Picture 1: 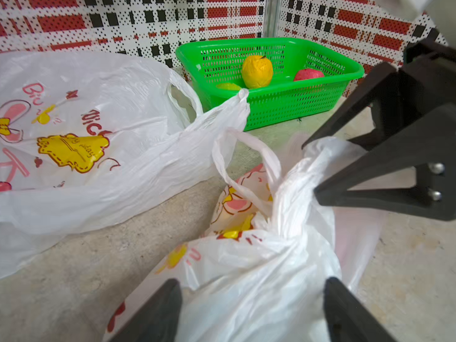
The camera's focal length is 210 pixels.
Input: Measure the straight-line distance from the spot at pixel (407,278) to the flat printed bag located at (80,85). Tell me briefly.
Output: About 20 in, straight-line.
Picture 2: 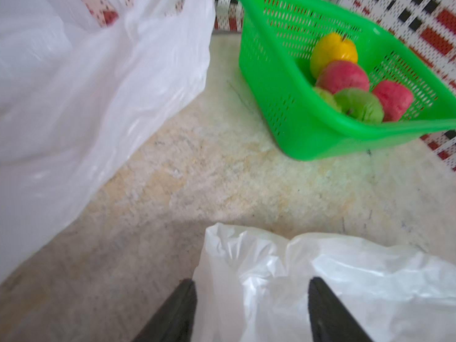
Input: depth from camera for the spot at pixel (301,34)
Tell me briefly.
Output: Approximately 14 in.
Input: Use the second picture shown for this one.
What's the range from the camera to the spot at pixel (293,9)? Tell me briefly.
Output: It's about 13 in away.
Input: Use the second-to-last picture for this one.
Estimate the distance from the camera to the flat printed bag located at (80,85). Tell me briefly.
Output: It's 13 in away.
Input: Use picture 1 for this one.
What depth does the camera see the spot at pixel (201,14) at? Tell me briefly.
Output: Roughly 22 in.
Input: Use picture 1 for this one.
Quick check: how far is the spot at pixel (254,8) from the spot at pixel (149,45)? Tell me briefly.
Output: Best guess: 14 in.
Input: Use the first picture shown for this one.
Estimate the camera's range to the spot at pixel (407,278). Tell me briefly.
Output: The spot at pixel (407,278) sits about 9 in away.
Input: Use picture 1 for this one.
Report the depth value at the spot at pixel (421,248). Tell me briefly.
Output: That's 10 in.
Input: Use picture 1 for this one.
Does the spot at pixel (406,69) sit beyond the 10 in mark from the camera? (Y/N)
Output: N
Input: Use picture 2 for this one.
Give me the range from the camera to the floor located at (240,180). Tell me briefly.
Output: It's 9 in away.
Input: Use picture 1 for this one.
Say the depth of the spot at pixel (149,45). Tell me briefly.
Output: 21 in or so.
